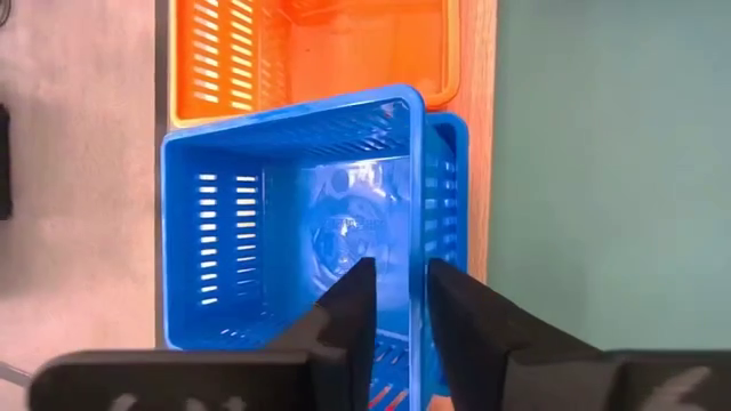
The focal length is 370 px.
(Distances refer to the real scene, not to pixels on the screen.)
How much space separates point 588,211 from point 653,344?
8.2 centimetres

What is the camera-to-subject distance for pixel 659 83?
0.20 metres

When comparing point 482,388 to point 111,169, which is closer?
point 482,388

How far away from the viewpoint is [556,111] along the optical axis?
0.22 m

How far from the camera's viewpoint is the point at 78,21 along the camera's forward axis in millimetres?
1715

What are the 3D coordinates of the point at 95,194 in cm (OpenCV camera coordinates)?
(-128.5, -6.8, 172.0)

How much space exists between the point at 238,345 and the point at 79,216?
2055 millimetres

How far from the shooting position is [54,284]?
186.0cm

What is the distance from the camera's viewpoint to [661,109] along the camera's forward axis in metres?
0.20

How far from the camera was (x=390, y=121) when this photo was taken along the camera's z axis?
148mm

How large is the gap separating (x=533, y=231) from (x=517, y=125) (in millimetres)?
68

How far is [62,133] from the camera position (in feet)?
5.87

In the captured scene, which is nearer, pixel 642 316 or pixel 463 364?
pixel 463 364

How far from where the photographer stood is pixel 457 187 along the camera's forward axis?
0.17 meters

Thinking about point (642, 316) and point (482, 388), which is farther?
point (642, 316)

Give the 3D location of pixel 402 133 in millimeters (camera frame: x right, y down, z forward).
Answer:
(15, -33, 161)

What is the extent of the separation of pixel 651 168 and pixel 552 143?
0.05 metres

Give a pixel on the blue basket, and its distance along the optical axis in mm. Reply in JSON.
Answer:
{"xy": [295, 217], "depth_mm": 245}
